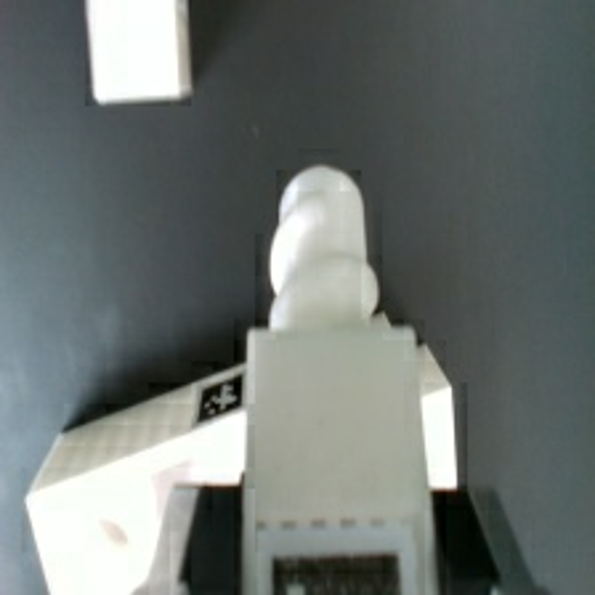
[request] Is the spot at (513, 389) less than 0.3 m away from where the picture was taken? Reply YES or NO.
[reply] YES
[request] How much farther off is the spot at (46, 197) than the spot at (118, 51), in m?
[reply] 0.039
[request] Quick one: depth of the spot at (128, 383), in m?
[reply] 0.201
